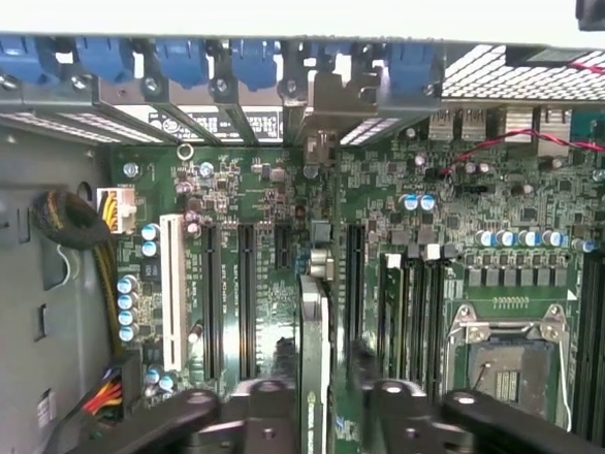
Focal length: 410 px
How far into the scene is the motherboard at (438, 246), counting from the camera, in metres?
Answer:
0.217 m or so.
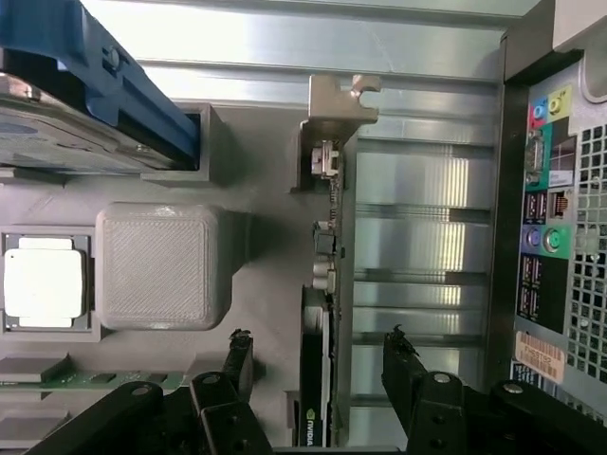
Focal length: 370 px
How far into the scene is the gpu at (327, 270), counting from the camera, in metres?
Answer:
0.150 m or so.
